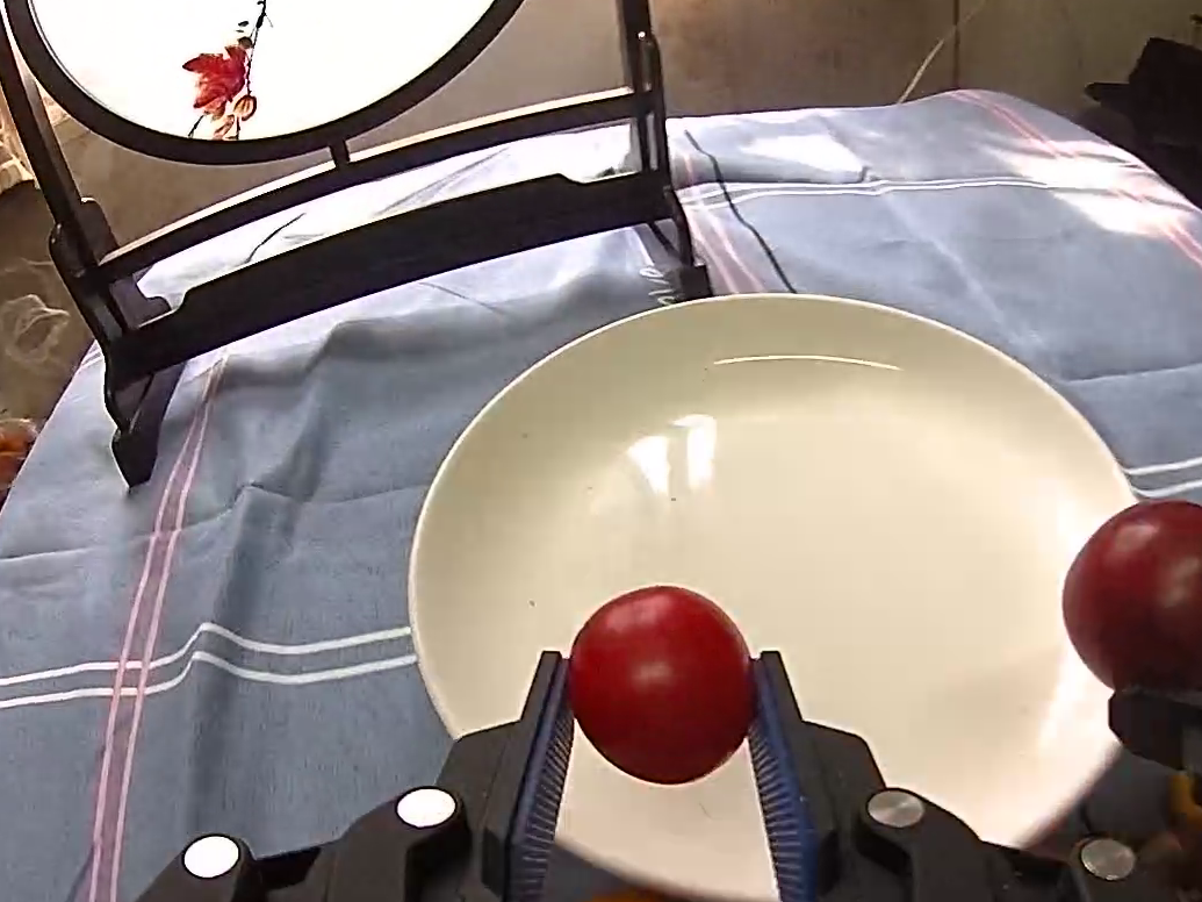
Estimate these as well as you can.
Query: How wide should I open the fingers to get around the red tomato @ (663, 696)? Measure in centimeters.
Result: About 2.9cm
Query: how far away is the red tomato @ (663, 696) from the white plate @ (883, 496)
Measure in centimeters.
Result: About 18.6cm
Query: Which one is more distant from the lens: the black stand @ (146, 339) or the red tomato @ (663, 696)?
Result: The black stand
